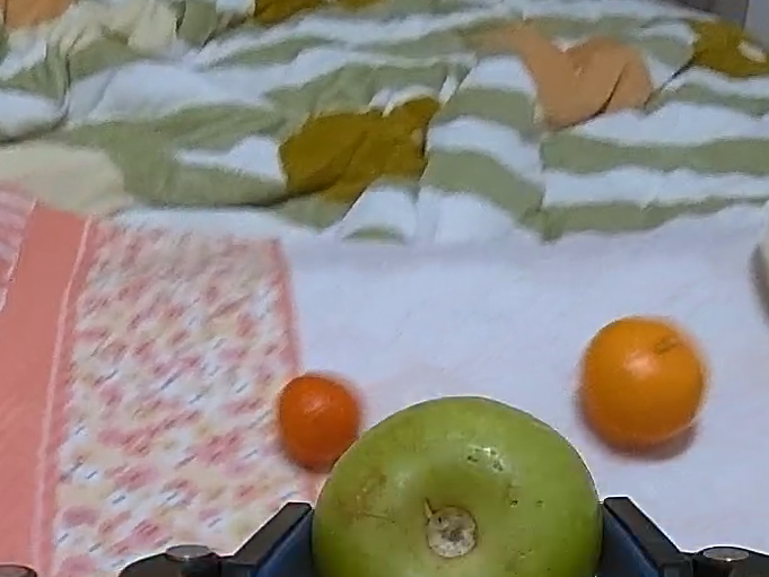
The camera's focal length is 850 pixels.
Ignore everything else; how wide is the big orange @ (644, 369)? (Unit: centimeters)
about 5.5cm

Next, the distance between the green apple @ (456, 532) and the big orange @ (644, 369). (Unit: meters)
about 0.236m

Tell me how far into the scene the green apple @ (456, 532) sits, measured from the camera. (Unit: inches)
about 5.1in

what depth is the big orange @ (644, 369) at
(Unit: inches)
about 13.9in

